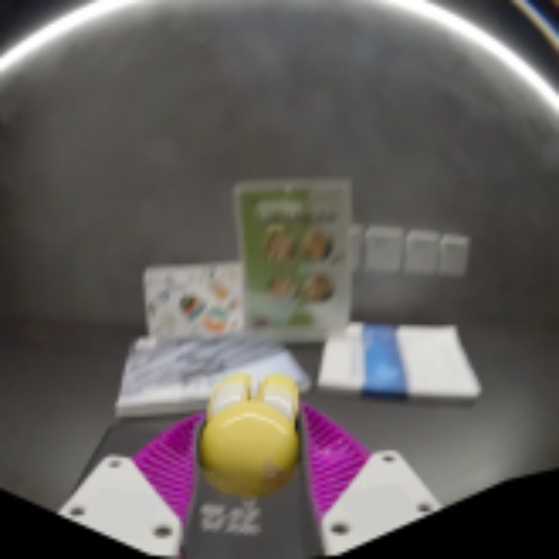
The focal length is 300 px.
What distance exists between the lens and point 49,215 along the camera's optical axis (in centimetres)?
58.3

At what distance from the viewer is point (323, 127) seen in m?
0.568

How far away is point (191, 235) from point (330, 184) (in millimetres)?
311

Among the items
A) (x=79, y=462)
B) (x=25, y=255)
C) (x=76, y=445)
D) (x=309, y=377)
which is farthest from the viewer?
(x=25, y=255)

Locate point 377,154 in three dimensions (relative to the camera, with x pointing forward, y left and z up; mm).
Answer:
(586, -221, 275)

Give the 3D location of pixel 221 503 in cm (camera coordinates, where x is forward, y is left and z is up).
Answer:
(24.3, 5.4, -23.6)

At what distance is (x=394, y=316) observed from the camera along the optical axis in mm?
688

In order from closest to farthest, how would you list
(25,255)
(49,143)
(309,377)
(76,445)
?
(76,445) → (309,377) → (49,143) → (25,255)

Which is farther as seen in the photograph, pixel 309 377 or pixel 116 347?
pixel 116 347

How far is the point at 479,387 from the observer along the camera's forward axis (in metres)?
0.440

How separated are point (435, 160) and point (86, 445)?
861 millimetres

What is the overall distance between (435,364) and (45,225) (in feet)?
3.156

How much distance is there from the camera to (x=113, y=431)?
32.1 cm

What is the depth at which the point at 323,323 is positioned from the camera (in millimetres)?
603

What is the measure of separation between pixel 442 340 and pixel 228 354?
453 mm

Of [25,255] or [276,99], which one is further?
[25,255]

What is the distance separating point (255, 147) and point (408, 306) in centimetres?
50.7

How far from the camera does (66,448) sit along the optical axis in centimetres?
26.8

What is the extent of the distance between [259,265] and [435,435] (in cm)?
43.2

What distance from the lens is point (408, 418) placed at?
0.384 m

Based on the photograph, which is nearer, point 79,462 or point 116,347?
point 79,462

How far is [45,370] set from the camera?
424 millimetres

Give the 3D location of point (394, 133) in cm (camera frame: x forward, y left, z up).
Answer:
(57.2, -26.7, 32.8)
